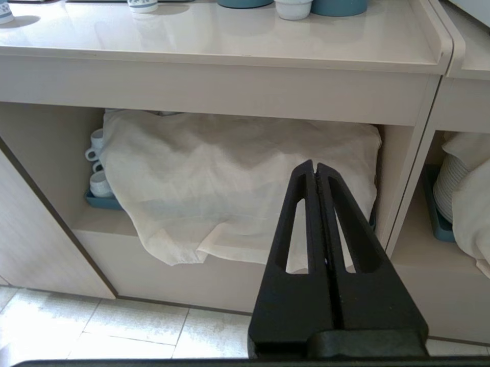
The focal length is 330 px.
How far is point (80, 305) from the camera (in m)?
1.150
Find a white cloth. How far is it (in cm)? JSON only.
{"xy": [198, 167], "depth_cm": 80.3}
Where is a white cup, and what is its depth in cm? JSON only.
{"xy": [100, 189], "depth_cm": 90.3}
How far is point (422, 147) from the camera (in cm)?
55.3
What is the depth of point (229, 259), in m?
0.835
